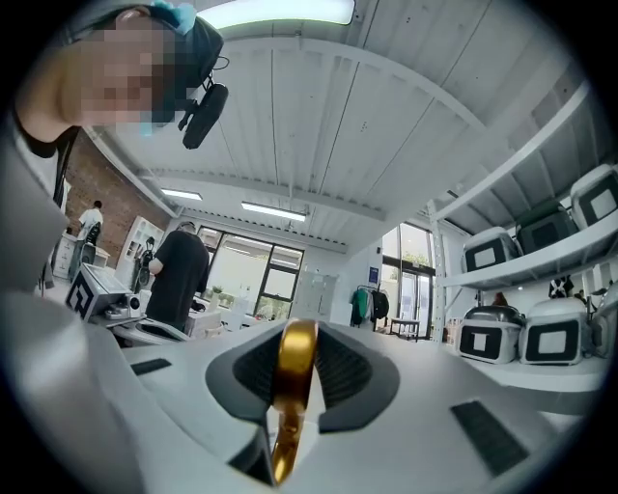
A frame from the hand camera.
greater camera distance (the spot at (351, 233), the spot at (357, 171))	the spot at (351, 233)
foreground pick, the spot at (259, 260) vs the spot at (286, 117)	the spot at (286, 117)
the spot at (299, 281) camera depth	3.24 m
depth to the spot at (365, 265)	3.58 m
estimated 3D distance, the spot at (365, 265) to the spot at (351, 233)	0.99 m
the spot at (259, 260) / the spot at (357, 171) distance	3.06 m
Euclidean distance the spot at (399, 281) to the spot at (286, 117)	4.25 m
